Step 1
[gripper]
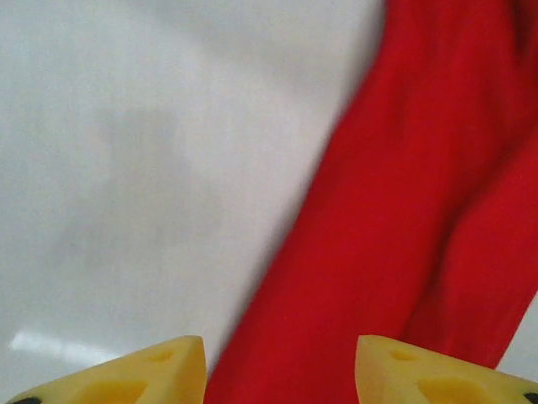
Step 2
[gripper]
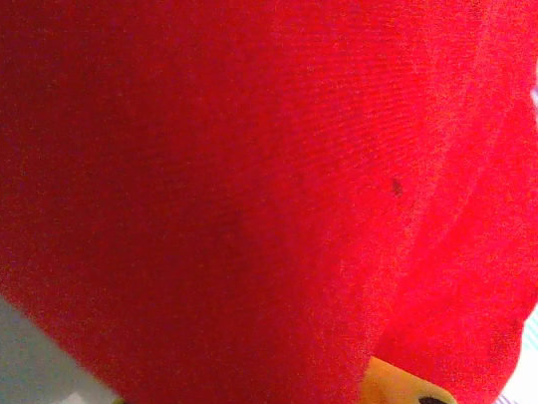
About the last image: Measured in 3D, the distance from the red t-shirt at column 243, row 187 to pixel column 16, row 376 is 6.1 cm.
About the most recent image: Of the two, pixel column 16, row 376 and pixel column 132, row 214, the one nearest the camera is pixel column 132, row 214.
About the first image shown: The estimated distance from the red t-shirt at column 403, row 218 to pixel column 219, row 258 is 10.4 cm.
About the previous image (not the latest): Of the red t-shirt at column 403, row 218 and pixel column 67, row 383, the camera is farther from the red t-shirt at column 403, row 218.
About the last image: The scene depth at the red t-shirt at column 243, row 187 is 4.1 cm.
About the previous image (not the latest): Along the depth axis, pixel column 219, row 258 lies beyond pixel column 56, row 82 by 3.4 cm.
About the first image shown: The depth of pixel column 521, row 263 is 25.9 cm.
